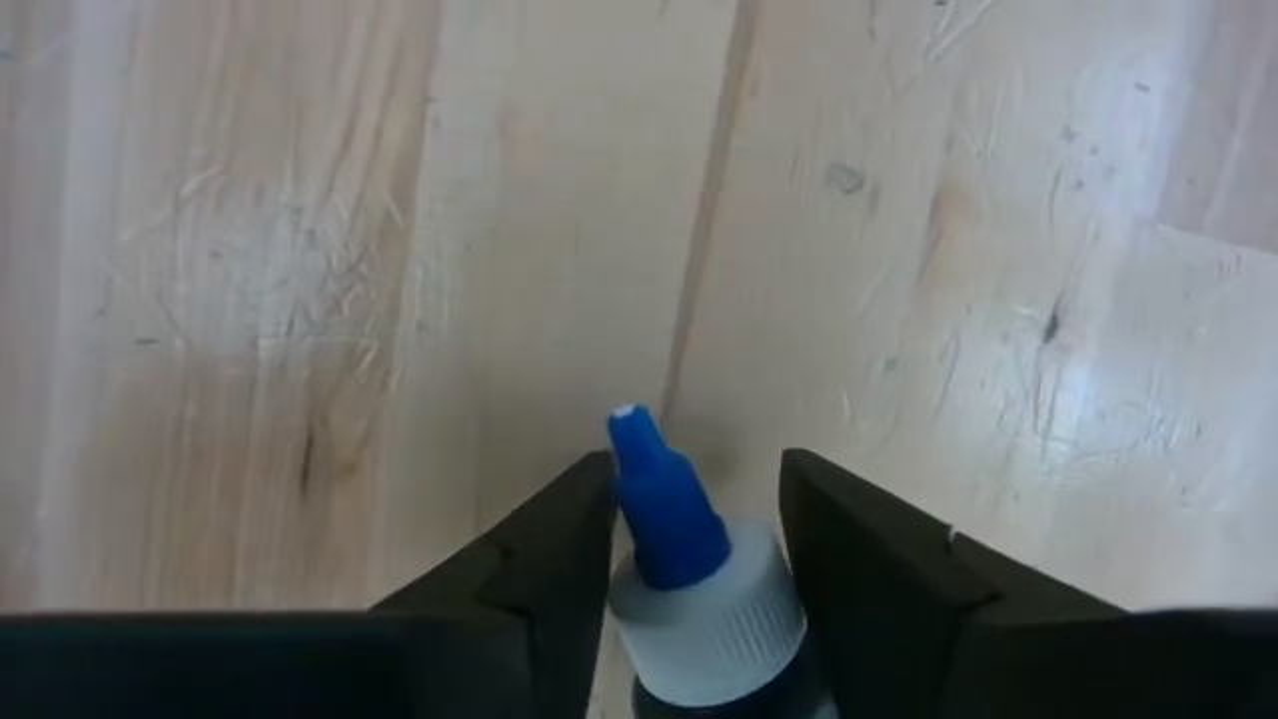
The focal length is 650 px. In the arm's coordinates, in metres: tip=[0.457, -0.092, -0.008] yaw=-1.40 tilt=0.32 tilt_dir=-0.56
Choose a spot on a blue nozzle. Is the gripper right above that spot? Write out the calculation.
Blue nozzle: pixel (657, 502)
Going straight down, the gripper lands at: (702, 478)
Offset right in the picture ≈ -0.012 m
Offset up in the picture ≈ 0.002 m
Picture right, in the arm's axes = (cos(yaw), sin(yaw)) = (cos(-1.40), sin(-1.40)) = (0.170, -0.985)
Picture up, in the arm's axes = (-sin(yaw), cos(yaw)) = (0.985, 0.170)
Move = offset right · picture right + offset up · picture up = -0.012 · (0.170, -0.985) + 0.002 · (0.985, 0.170) = (0.000, 0.012) m
Goal = tip + move = (0.457, -0.092) + (0.000, 0.012) = (0.457, -0.080) m
Length of the move = √(0.000² + 0.012²) = 0.012 m
Lined up (within 0.02 m)? 0.012 < 0.02, so yes
